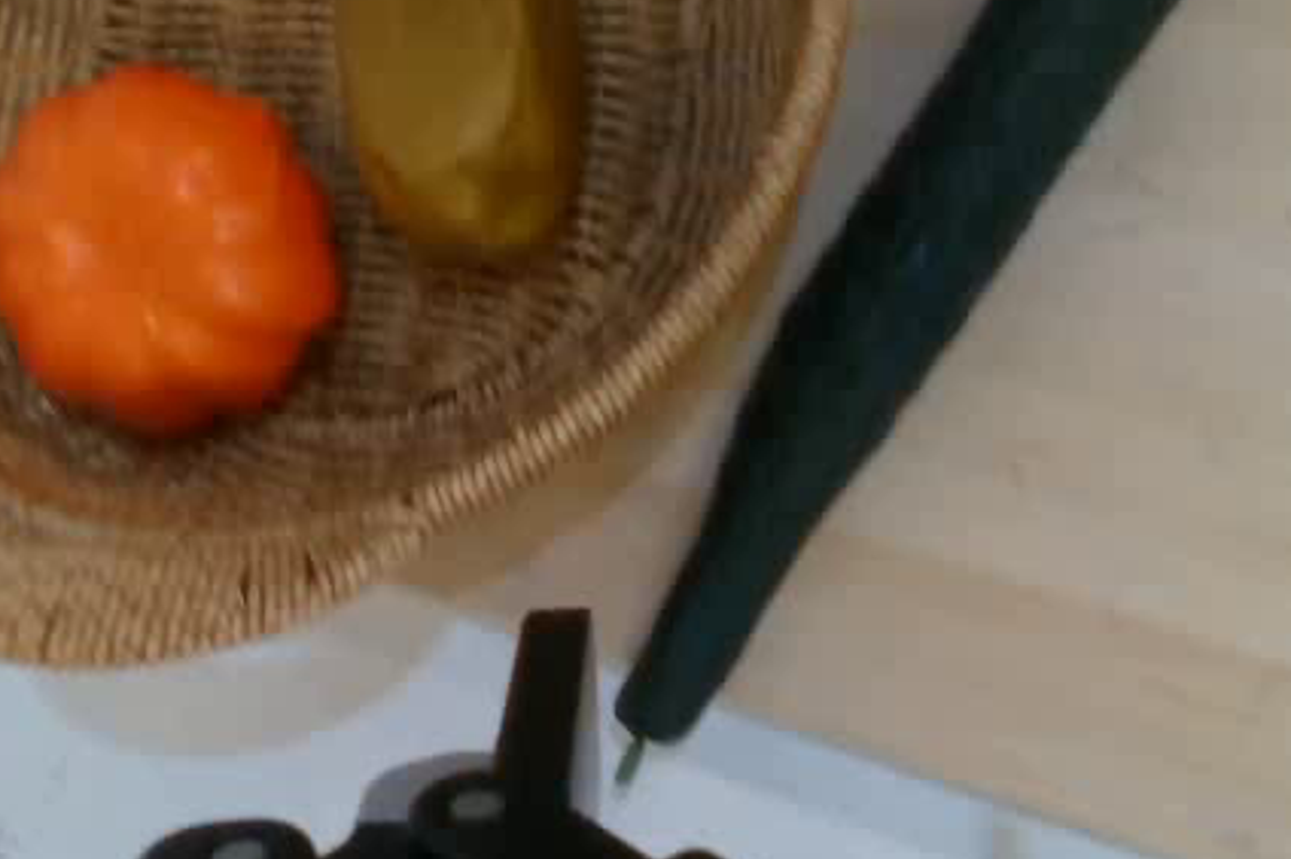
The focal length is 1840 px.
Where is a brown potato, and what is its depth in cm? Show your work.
Pixel: (461, 71)
Edge pixels: (339, 80), (583, 80)
Size in the image = 583 − 339 = 244 px
Real size ≈ 5.7 cm
Depth = focal length × real size / size in the image = 1840 × 5.7 / 244 = 43.0 cm
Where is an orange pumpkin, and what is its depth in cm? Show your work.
Pixel: (162, 245)
Edge pixels: (83, 86), (232, 416)
Size in the image = √((232 − 83)² + (416 − 86)²) = 362 px
Real size ≈ 8.3 cm
Depth = focal length × real size / size in the image = 1840 × 8.3 / 362 = 42.2 cm
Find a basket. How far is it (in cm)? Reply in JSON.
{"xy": [753, 245], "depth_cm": 37.0}
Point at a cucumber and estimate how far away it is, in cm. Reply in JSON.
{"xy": [1018, 162], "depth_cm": 41.6}
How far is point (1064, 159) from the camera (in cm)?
42.5
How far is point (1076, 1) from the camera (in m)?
0.421
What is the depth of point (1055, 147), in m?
0.421
